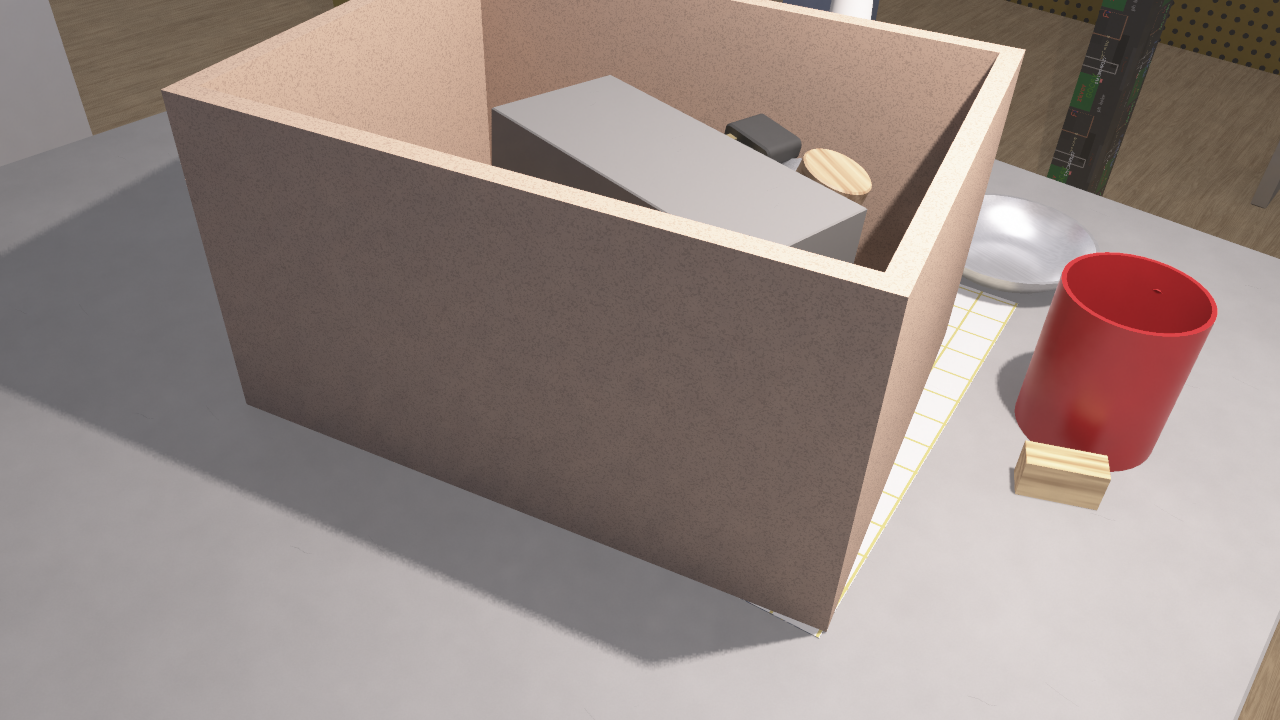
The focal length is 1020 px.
- What's the z-distance of the charger at (765, 137) from the camera?
- 65.0 cm
- Check whether the bowl at (1023, 245) lies at a greater depth than the block at (1061, 475).
- yes
- Work out how far the mug at (1110, 363) is from the camera's viewpoint.
- 60.5 cm
- Along the viewing direction, how far away is pixel (400, 441)?
- 62.0 cm
- Quick one: depth of pixel (962, 26)?
- 332.5 cm
